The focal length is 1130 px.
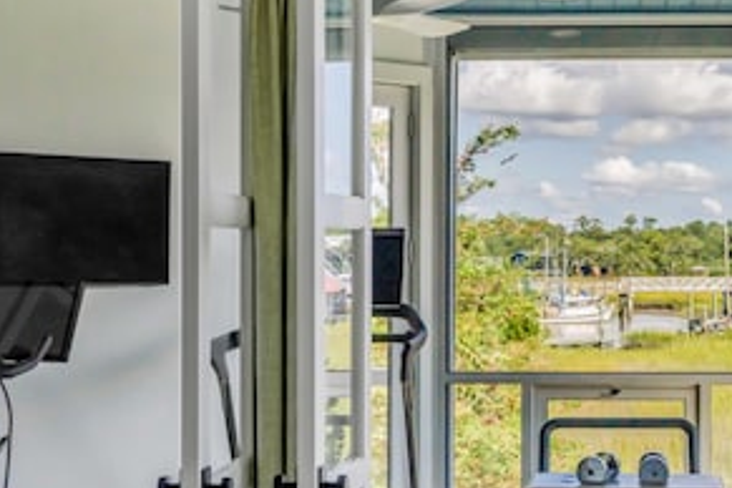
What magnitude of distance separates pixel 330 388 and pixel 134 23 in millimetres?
2688

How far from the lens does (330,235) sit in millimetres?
2836

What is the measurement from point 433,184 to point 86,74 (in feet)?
5.33

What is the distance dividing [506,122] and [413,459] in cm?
168

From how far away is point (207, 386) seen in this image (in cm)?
258

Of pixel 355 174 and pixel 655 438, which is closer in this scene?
pixel 355 174

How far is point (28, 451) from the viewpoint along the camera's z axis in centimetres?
488

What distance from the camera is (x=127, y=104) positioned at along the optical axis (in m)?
5.02

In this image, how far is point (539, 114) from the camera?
5.49m

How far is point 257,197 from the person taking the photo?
120 inches

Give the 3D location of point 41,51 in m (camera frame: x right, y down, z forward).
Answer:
(-1.31, -0.79, 4.91)

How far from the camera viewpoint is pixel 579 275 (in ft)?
17.9

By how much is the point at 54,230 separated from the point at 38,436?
2.82ft

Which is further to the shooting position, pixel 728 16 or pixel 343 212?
pixel 728 16

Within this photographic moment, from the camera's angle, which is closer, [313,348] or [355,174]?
[313,348]

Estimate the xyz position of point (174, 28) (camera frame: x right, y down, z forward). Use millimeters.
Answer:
(-810, -929, 5077)

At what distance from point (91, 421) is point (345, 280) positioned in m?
2.34

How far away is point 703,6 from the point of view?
5.20m

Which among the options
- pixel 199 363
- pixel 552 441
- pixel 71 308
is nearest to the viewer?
pixel 199 363

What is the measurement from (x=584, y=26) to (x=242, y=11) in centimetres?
278

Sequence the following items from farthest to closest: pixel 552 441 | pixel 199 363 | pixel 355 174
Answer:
pixel 552 441 → pixel 355 174 → pixel 199 363

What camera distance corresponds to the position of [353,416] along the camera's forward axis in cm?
305

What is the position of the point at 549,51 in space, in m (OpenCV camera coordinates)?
(0.89, -0.94, 5.46)
